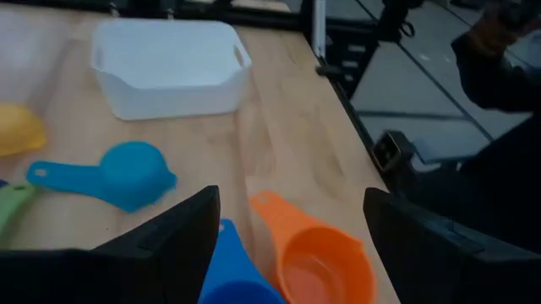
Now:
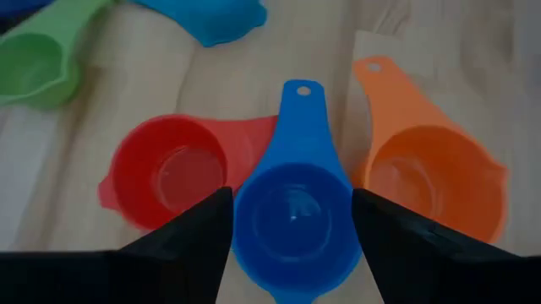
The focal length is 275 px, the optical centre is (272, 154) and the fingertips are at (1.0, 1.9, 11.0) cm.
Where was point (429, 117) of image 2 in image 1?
[306, 223]
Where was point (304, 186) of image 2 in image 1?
[240, 300]
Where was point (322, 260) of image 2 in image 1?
out of view
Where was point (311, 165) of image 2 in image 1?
[239, 282]
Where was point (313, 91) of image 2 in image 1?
[227, 227]
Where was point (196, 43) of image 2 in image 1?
[120, 211]
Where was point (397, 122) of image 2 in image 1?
[288, 233]
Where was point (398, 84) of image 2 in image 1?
[281, 207]
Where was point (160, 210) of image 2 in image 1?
out of view
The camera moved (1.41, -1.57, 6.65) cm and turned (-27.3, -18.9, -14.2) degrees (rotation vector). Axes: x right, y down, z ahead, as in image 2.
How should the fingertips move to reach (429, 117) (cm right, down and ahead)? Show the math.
Same point in image 1: (306, 223)
Lens distortion: small
With the camera's turn undone = (306, 223) rotated by (27.3, 18.9, 14.2) degrees = (402, 109)
Shift in x = 402 - 429 = -27 px
Pixels from centre = 402 - 272 = 130 px
Depth = (focal length * move right - pixels from centre * move ahead) / shift = (275 * 1.41 - 130 * 6.65) / (-27) = (387.75 - 864.5) / (-27) = -476.75 / (-27) = 17.7 cm
Right of the camera ≈ 10.3 cm
Down from the camera ≈ -2.4 cm
From the fingertips = (right, down, depth) - fingertips = (10.3, -2.4, 17.7) - (1.0, 1.9, 11.0) = (9.3, -4.3, 6.7) cm
If I closed now, would that point be between the fingertips? no
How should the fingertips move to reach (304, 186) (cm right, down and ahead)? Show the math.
Same point in image 1: (240, 300)
Lens distortion: small, but there's too little parallax to triangulate reliably
Estimated depth ≈ 17.9 cm
Right of the camera = (x - centre x) * depth / focal length = (304 - 272) * 17.9 / 275 = 2.1 cm
Down from the camera = (y - centre y) * depth / focal length = (186 - 154) * 17.9 / 275 = 2.1 cm
From the fingertips = (right, down, depth) - fingertips = (2.1, 2.1, 17.9) - (1.0, 1.9, 11.0) = (1.1, 0.2, 6.9) cm
If I closed now, would that point be between the fingertips? no
